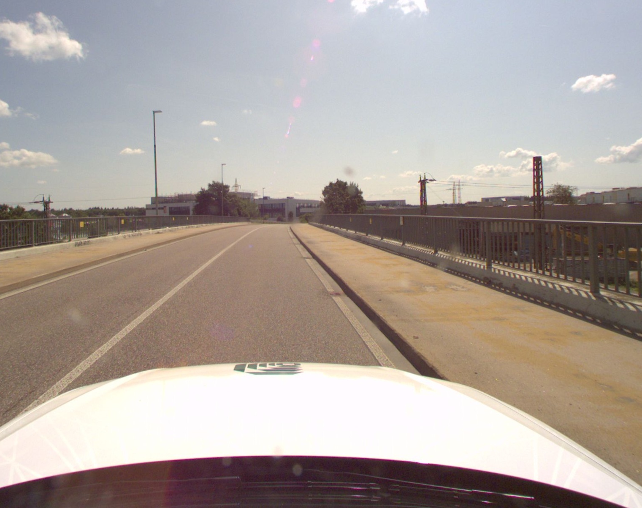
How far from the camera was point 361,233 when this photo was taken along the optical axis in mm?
19737

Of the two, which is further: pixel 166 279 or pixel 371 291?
pixel 166 279

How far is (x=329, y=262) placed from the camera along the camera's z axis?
10.9m

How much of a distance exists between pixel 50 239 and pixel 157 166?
48.6 ft

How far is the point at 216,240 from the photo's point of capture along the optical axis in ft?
69.8

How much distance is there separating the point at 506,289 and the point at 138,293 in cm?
634

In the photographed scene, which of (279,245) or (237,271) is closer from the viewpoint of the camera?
(237,271)

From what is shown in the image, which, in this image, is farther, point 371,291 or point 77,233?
point 77,233

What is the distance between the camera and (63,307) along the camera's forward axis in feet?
20.1

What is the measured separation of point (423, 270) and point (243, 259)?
18.3 ft

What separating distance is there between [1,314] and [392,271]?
7236 millimetres

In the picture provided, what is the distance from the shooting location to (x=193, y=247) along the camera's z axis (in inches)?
657

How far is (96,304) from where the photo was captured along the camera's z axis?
635 centimetres

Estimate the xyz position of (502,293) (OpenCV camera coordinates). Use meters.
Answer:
(2.72, 0.57, 6.86)

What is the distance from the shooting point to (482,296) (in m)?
6.71

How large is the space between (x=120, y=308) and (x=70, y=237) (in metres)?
10.8

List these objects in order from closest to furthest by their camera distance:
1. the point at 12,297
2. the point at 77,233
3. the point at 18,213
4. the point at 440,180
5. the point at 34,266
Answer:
the point at 12,297
the point at 34,266
the point at 77,233
the point at 440,180
the point at 18,213

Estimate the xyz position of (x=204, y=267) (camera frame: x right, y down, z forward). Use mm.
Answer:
(-3190, 360, 10843)

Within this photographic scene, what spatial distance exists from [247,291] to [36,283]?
4.61 metres

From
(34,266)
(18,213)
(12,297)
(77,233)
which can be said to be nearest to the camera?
(12,297)

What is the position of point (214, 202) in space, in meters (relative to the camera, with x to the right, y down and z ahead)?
(-20.07, -9.42, 73.93)

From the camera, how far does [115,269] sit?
10181 millimetres

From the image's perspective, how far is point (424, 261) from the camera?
10.8 meters
